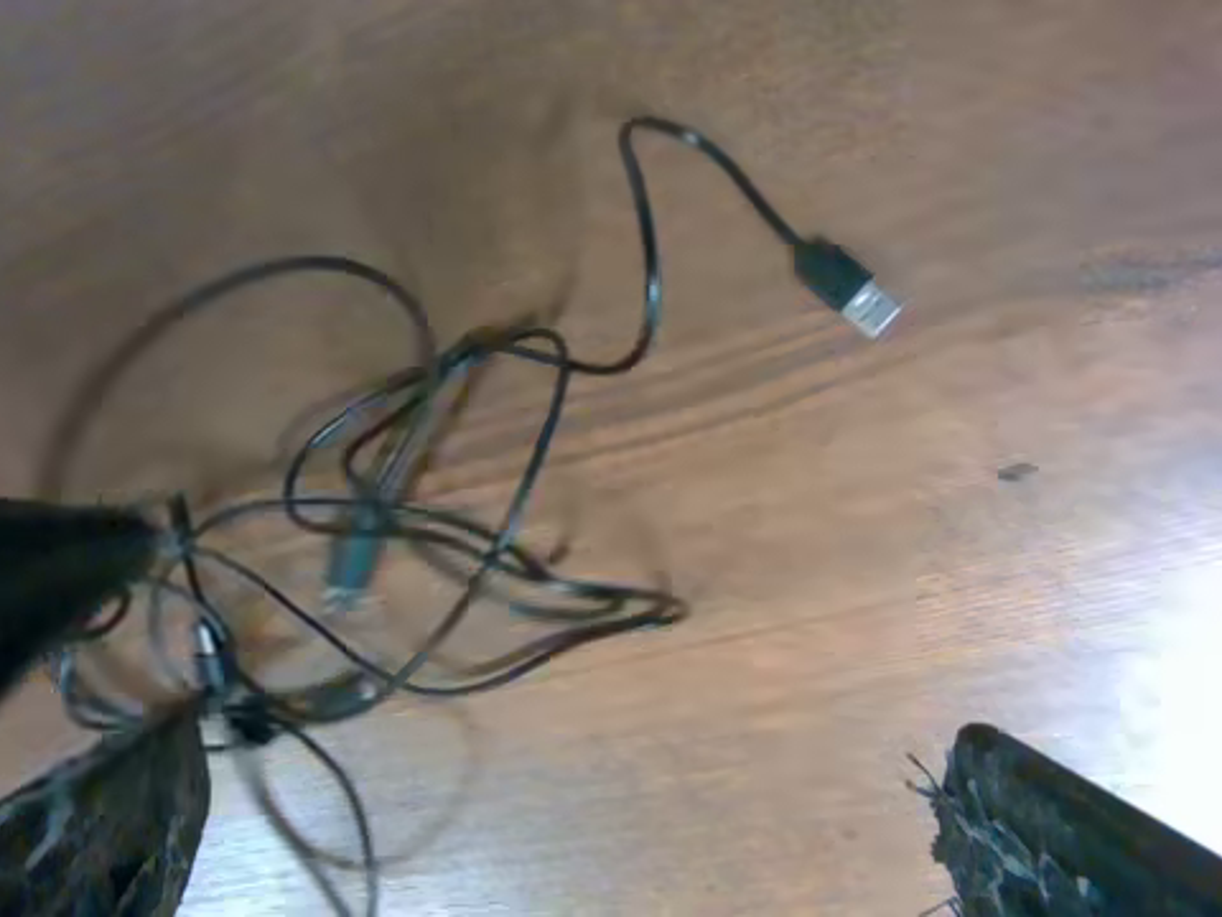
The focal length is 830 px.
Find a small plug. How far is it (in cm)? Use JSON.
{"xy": [836, 278], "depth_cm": 26.7}
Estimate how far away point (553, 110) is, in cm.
28.9
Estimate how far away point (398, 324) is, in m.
0.314
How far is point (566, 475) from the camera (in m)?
0.299
